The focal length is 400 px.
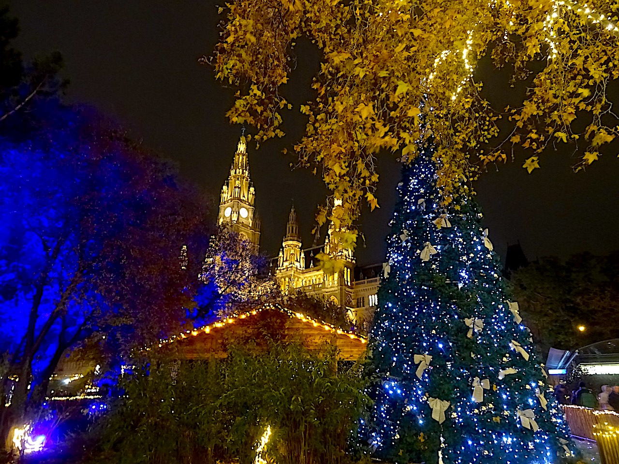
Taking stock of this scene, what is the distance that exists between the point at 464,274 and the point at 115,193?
775 cm

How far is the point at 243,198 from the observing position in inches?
2761

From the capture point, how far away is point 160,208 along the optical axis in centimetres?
1008

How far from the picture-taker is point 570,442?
16.5 ft

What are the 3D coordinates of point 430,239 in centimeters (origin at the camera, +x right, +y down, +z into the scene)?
(176, 12, 585)

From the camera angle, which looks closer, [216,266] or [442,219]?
[442,219]

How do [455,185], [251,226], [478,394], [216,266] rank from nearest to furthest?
[478,394] < [455,185] < [216,266] < [251,226]

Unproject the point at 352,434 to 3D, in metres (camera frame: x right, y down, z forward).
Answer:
(0.48, 2.28, 4.52)

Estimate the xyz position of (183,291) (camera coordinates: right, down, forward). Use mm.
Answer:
(-3921, 1837, 12445)

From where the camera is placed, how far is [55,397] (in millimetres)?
10445

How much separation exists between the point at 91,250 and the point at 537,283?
943 inches

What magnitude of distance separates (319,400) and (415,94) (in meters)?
3.43

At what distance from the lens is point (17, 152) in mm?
8672

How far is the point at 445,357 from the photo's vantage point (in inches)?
200

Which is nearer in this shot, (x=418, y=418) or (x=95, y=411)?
(x=418, y=418)

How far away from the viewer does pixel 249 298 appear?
1972 cm

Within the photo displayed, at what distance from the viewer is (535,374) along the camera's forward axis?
5090 mm

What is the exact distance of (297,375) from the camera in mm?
4445

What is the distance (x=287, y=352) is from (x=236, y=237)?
1426cm

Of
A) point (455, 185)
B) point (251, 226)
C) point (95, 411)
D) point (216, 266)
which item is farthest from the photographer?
point (251, 226)

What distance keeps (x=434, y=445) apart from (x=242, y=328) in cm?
732

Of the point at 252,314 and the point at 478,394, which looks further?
the point at 252,314

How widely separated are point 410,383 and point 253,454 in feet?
6.99
